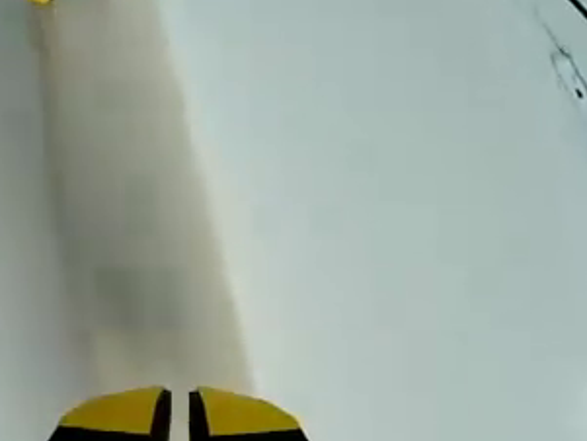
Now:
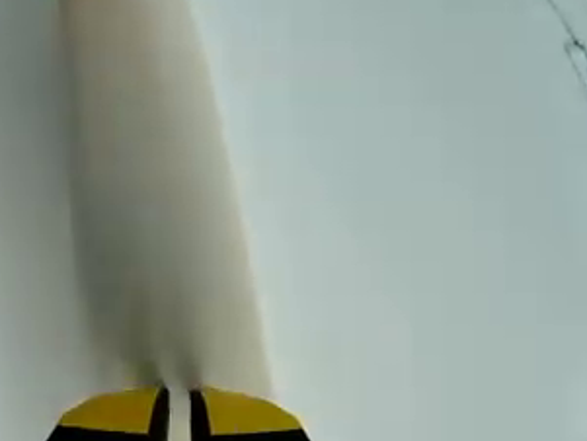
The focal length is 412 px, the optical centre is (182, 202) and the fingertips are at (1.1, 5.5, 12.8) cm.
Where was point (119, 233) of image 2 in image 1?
[101, 254]
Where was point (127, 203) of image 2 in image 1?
[108, 226]
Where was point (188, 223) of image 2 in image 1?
[166, 242]
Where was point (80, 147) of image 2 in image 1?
[61, 174]
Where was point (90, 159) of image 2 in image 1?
[71, 185]
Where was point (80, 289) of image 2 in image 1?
[67, 305]
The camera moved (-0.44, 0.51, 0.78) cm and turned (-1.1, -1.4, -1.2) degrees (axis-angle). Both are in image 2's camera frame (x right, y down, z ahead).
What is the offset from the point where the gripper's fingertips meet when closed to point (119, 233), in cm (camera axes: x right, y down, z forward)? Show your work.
Same point in image 1: (101, 254)
Lens distortion: too large to triangulate
Estimated depth ~ 13.5 cm
Right of the camera = (x - centre x) * depth / focal length = (119 - 182) * 13.5 / 412 = -2.1 cm
Down from the camera = (y - centre y) * depth / focal length = (233 - 202) * 13.5 / 412 = 1.0 cm
Offset = (right, down, depth) - fingertips = (-2.1, 1.0, 13.5) - (1.1, 5.5, 12.8) = (-3.2, -4.5, 0.7) cm
Between the fingers? no
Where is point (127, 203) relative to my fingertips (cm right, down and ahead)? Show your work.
Same point in image 1: (108, 226)
Lens distortion: small
Corrected for the turn = (108, 226) rotated by (1.1, 1.4, 1.2) degrees = (118, 217)
Disparity in y = 217 - 203 = 14 px
Pixels from centre = 217 - 202 = 15 px
Depth = (focal length * move down - pixels from centre * move ahead) / disparity = (412 * 0.51 - 15 * 0.78) / 14 = (210.12 - 11.7) / 14 = 198.42 / 14 = 14.2 cm
Right of the camera = (x - centre x) * depth / focal length = (127 - 182) * 14.2 / 412 = -1.9 cm
Down from the camera = (y - centre y) * depth / focal length = (203 - 202) * 14.2 / 412 = 0.0 cm
Offset = (right, down, depth) - fingertips = (-1.9, 0.0, 14.2) - (1.1, 5.5, 12.8) = (-3.0, -5.5, 1.4) cm
Between the fingers? no
